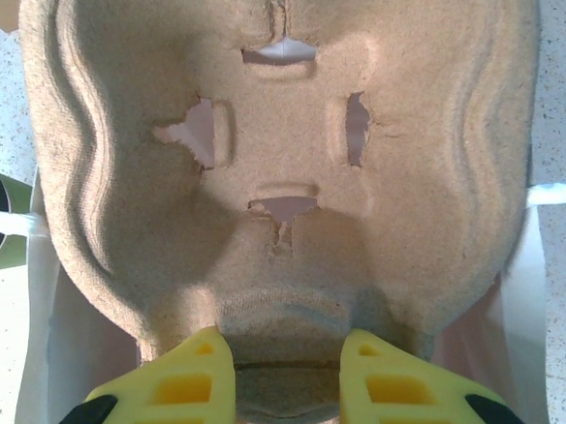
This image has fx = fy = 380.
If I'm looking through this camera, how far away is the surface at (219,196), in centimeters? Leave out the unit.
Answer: 11.8
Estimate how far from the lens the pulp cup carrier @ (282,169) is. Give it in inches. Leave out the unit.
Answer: 4.7
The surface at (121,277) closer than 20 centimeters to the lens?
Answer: Yes.
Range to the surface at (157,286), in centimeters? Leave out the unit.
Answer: 9.2
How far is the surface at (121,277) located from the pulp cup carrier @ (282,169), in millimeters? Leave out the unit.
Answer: 56
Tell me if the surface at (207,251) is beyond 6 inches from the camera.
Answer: No.
